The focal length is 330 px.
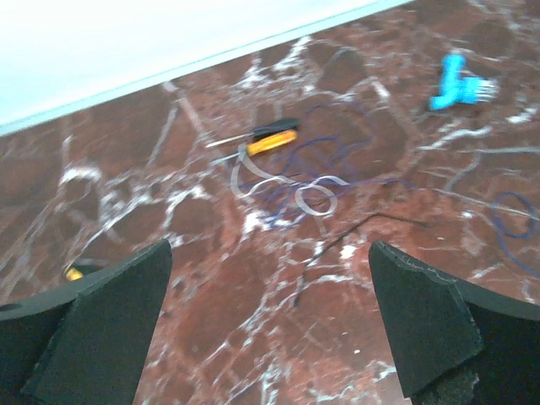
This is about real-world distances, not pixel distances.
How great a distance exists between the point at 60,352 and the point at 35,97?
1.991 feet

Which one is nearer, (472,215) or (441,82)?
(472,215)

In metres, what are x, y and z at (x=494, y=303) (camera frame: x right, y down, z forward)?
(0.052, 0.023, 0.076)

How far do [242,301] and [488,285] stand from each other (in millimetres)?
314

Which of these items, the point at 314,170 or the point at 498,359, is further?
the point at 314,170

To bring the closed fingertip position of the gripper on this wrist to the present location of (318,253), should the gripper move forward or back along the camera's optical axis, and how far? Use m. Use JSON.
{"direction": "forward", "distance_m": 0.293}

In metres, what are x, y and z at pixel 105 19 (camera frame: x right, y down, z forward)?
(-0.234, -0.258, 0.459)

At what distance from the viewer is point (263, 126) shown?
0.506 metres

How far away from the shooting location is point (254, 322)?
41.9cm

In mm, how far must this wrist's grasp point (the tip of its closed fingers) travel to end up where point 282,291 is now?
297

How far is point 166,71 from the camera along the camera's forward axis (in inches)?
22.23

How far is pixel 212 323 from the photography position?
0.422 metres

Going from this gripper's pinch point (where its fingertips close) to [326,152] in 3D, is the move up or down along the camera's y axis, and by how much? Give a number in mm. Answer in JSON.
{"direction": "up", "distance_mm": 94}

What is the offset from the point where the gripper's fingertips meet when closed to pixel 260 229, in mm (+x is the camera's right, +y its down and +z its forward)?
(-9, 18, 310)

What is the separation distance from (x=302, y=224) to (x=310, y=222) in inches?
0.42

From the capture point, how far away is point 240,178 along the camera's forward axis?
19.23 inches

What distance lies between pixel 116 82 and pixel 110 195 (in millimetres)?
203

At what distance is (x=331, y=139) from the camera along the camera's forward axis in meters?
0.500

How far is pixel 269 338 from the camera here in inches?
16.17

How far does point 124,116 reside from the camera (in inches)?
21.31

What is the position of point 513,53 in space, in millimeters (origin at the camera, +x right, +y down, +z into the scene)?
(393, -243, 529)

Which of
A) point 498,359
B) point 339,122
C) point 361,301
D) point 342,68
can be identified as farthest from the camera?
point 342,68

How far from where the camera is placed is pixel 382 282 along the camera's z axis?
13.2 cm

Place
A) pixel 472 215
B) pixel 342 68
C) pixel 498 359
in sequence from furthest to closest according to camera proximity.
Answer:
pixel 342 68
pixel 472 215
pixel 498 359

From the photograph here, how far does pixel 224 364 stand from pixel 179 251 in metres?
0.158

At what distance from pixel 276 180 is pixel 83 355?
0.413 metres

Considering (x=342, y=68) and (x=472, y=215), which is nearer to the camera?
(x=472, y=215)
